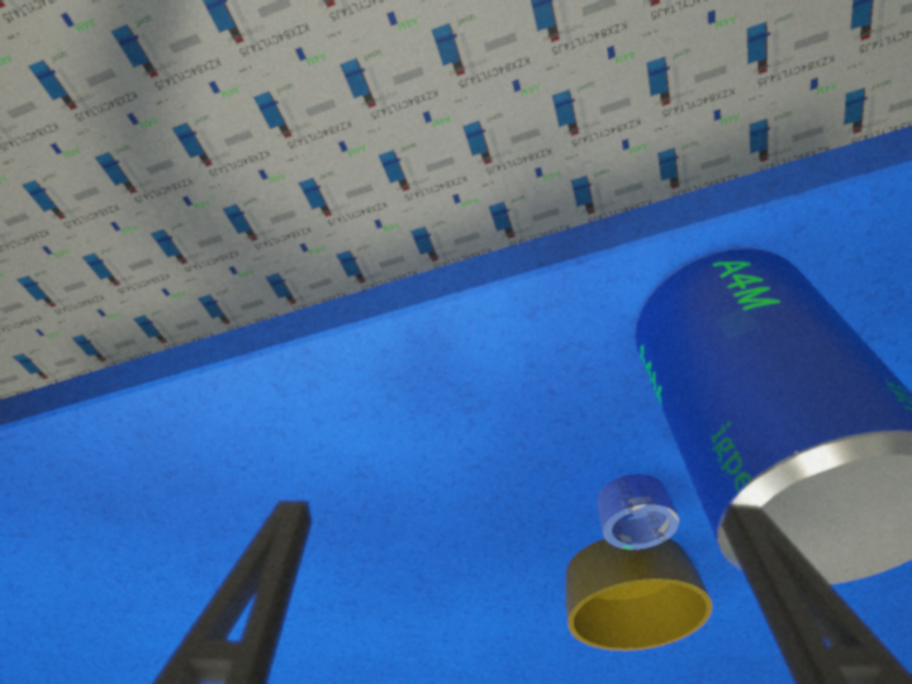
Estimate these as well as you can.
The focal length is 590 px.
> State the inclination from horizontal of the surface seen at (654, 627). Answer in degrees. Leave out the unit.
85
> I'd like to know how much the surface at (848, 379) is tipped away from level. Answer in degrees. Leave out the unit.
90
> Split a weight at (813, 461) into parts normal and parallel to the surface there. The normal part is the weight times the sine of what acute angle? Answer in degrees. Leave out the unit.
45
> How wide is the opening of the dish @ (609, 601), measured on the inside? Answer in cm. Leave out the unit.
8.1
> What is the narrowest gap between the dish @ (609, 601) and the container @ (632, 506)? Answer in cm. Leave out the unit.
1.3
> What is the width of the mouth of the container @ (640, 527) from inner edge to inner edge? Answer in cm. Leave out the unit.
3.2
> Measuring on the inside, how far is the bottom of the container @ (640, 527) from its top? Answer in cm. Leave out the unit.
1.6
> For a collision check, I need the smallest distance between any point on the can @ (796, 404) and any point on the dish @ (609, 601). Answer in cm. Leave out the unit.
12.4
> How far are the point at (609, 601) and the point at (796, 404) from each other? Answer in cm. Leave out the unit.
28.7
